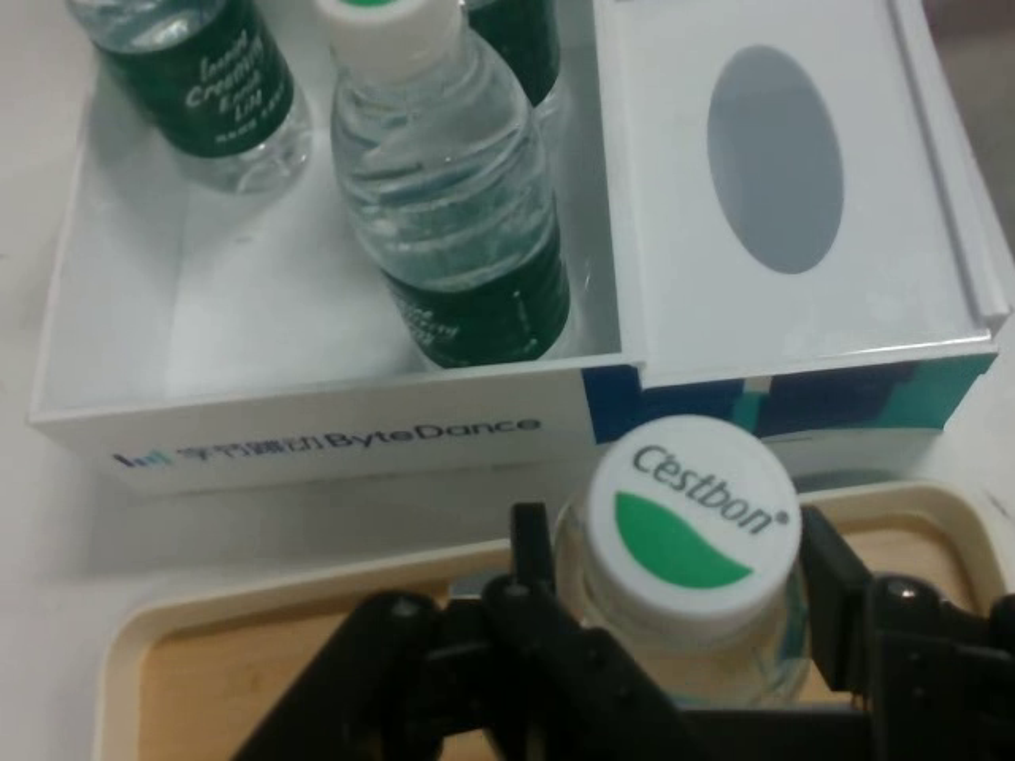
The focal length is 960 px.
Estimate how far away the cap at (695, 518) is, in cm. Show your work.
Real size ≈ 3.7 cm
Edges: (637, 625), (743, 432)
Size in pixels = √((743 - 637)² + (625 - 432)²) = 220 px
Distance from the camera = focal length × real size / size in pixels = 960 × 3.7 / 220 = 16.1 cm
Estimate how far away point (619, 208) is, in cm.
31.3
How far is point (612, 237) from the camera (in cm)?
30.8
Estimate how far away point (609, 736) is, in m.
0.094
